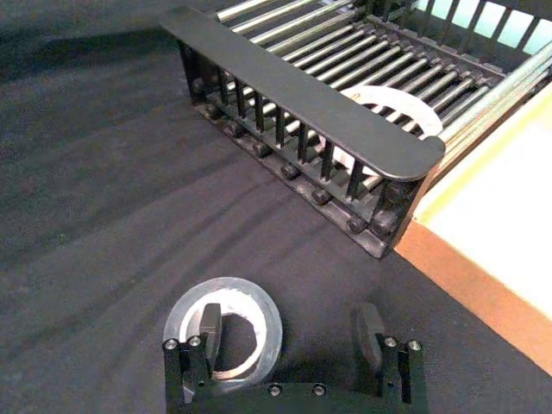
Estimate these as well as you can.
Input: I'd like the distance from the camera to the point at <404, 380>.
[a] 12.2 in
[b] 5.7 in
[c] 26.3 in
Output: b
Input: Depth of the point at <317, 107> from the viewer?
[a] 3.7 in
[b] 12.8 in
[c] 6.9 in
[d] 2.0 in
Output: c
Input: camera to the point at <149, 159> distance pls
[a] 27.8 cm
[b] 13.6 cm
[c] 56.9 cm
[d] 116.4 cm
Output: a
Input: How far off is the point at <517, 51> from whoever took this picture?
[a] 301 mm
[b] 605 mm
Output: a
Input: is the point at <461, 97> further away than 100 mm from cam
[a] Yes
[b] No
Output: a
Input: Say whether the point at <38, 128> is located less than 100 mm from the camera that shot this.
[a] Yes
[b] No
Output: b
